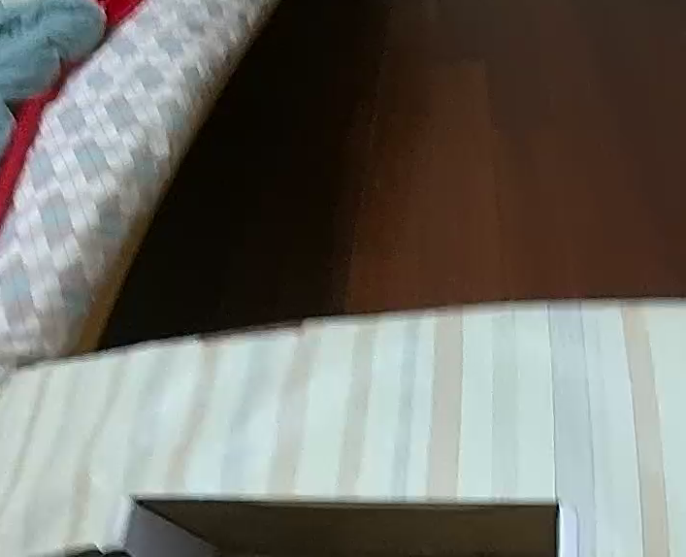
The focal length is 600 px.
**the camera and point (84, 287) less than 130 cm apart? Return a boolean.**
True

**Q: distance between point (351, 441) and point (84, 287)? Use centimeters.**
36.0

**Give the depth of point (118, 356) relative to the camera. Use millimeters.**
389

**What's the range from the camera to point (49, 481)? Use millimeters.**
339

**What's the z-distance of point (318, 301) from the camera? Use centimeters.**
96.1

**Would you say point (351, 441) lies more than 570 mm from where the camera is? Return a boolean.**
False

